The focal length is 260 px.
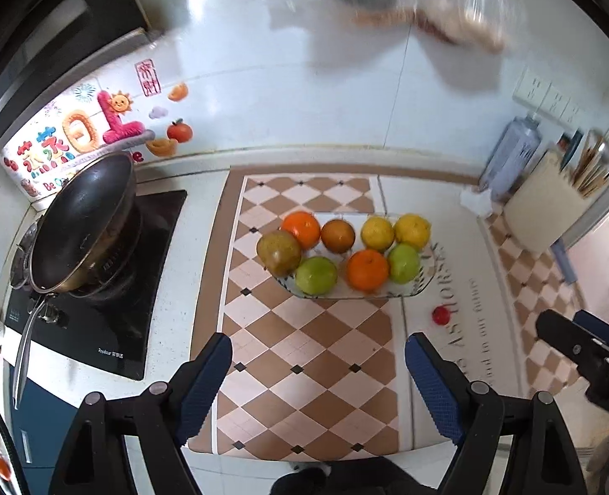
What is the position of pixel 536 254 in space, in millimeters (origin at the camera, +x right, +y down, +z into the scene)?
(549, 5, 422)

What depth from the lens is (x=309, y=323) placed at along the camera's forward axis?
371 mm

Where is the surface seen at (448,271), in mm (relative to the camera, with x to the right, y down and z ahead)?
(260, 40, 410)

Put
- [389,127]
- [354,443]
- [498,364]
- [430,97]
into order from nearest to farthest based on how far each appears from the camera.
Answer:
1. [354,443]
2. [498,364]
3. [430,97]
4. [389,127]

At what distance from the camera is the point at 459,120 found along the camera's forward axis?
42.8cm

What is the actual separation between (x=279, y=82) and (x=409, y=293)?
1.405 feet

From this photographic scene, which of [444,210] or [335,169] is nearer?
[444,210]

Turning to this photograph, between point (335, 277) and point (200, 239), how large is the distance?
0.875 feet

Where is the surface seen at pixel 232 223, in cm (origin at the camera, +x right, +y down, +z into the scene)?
(-13.7, -4.7, 47.3)

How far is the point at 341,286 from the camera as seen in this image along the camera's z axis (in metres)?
0.391

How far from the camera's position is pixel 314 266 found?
35.3 centimetres

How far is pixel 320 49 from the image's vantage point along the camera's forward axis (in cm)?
33.8

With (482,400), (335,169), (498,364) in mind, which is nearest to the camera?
(482,400)

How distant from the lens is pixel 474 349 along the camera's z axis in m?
0.331

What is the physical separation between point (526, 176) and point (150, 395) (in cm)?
73.9

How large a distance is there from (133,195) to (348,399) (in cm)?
47.0

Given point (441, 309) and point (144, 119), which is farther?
point (144, 119)

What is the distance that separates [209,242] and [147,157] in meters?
0.310

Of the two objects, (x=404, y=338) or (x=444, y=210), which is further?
(x=444, y=210)

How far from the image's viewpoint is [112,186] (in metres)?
0.409

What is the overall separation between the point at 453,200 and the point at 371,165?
0.669ft

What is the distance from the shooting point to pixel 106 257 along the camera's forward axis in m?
0.323

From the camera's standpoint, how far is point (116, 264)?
359 mm
